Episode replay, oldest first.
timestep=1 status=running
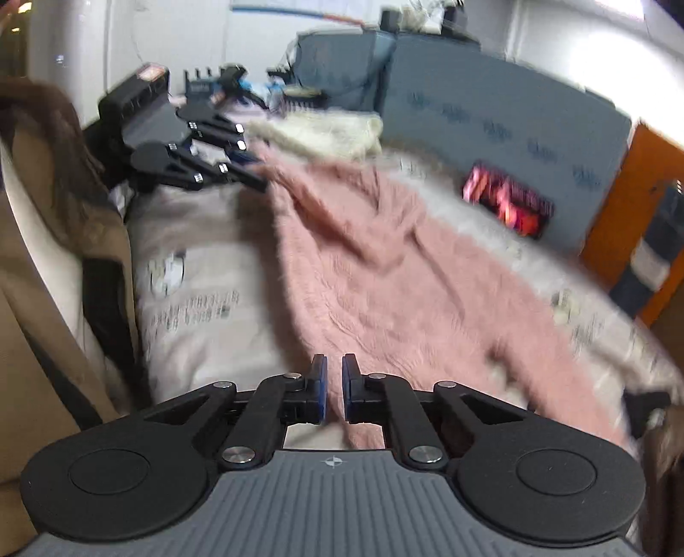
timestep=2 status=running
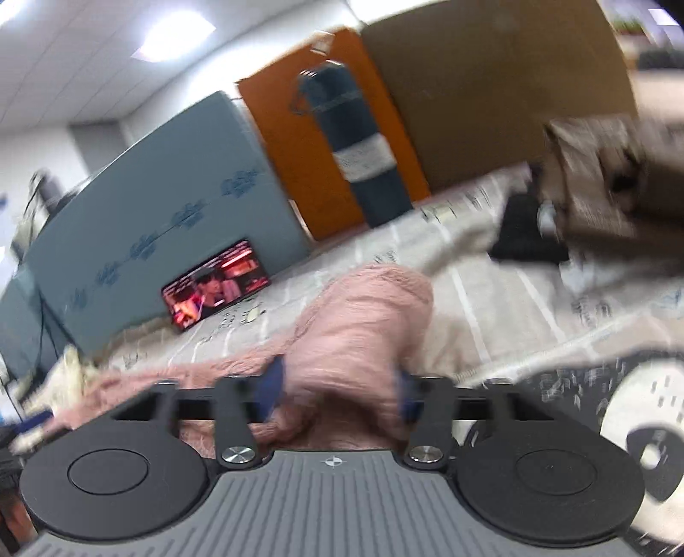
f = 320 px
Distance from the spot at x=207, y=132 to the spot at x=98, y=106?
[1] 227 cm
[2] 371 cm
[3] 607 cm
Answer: 2
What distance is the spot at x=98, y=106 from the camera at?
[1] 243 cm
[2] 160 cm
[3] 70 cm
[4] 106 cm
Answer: 1
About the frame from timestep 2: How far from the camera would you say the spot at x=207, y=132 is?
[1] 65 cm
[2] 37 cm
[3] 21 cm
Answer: 2
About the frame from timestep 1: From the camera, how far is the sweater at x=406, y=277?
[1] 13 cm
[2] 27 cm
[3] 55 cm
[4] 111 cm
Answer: 2
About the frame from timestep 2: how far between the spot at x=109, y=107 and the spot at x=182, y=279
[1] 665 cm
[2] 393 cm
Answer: 2
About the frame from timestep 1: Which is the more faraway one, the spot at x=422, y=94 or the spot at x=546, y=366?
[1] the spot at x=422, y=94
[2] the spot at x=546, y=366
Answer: 1
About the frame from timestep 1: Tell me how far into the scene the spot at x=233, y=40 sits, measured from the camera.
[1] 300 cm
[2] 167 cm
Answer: 2
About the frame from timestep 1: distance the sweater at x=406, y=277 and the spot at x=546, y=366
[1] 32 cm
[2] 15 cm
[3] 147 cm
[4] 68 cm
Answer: 2
